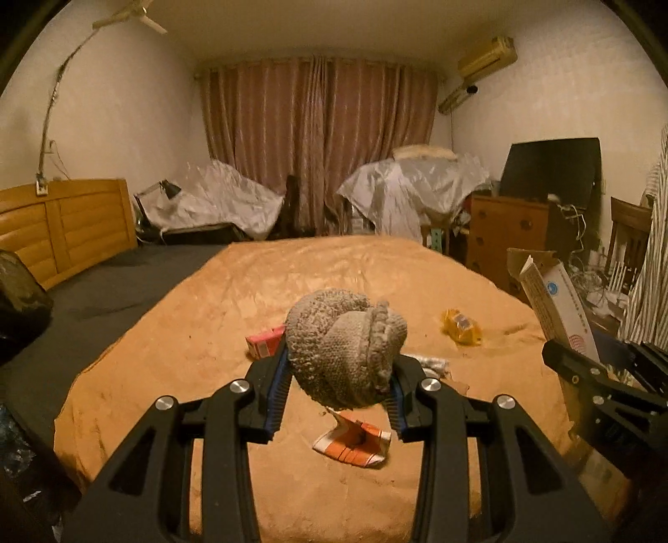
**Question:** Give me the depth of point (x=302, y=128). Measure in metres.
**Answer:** 2.230 metres.

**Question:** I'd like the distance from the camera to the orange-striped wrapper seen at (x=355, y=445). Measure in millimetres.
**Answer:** Approximately 249 millimetres.

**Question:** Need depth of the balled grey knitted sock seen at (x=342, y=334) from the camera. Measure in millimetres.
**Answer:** Depth: 85 millimetres.

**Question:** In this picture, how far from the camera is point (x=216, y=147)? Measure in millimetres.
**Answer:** The camera is 2211 millimetres from point (x=216, y=147).

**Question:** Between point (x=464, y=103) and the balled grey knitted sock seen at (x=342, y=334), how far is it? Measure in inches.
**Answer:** About 119.3 inches, straight-line.

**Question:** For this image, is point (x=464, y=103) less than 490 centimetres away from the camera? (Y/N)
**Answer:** Y

